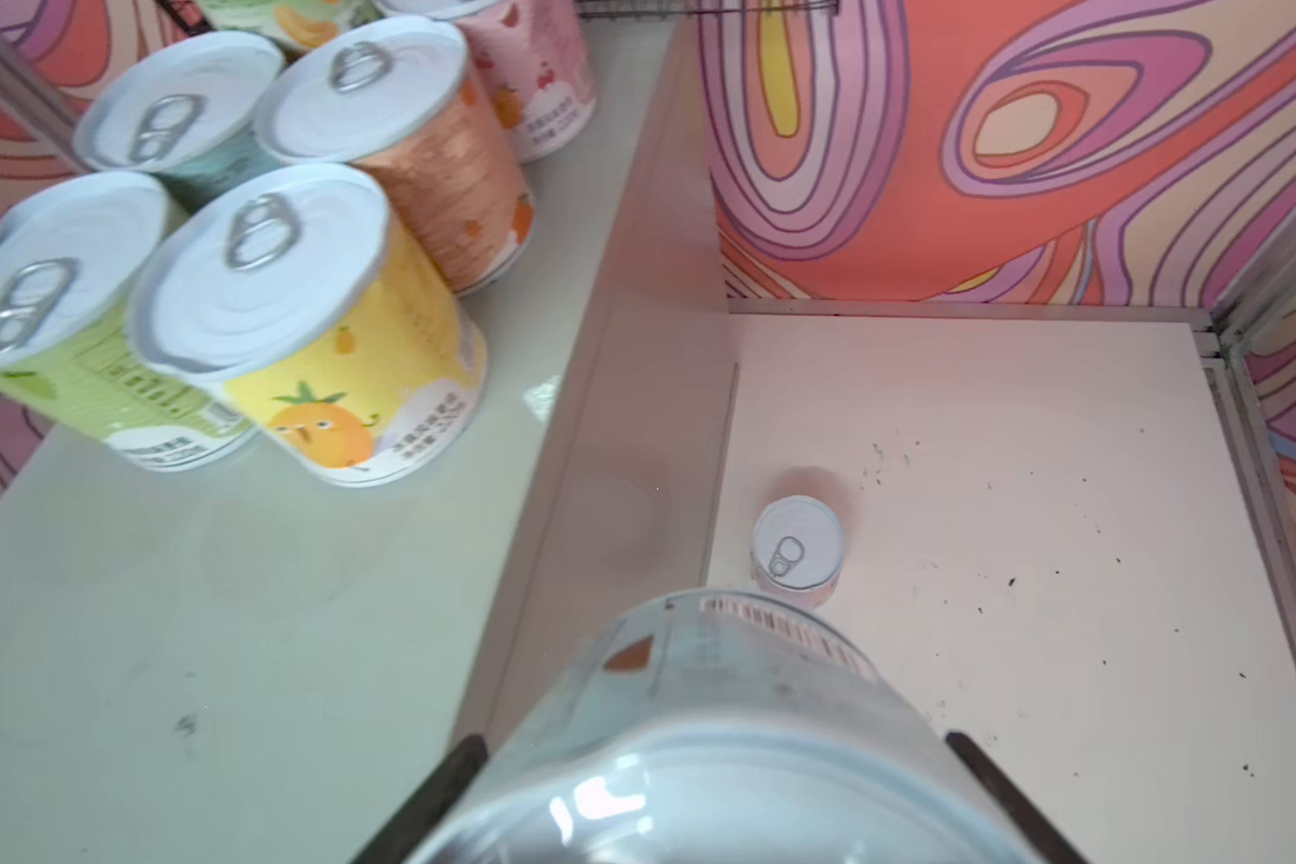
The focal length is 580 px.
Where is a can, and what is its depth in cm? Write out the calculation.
Position in the image: (18, 315)
Edge pixels: (23, 200), (100, 441)
Size in the image = sqrt((100 - 23)^2 + (441 - 200)^2) = 253 px
Physical size ≈ 8.2 cm
Distance = focal length * physical size / size in the image = 580 * 8.2 / 253 = 18.8 cm
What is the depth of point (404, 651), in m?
0.17
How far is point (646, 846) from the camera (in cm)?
6.1
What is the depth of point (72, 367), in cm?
17.1
